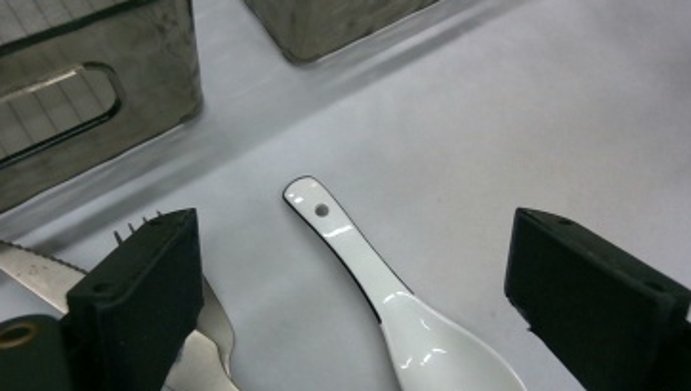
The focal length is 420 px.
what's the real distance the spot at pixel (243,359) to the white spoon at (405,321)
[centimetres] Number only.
6.8
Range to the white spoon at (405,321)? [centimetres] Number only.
17.4
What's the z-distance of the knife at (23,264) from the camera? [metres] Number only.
0.139
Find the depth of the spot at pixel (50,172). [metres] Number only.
0.148
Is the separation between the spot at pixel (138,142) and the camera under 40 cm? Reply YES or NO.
YES
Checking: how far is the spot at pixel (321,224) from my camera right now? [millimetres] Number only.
181
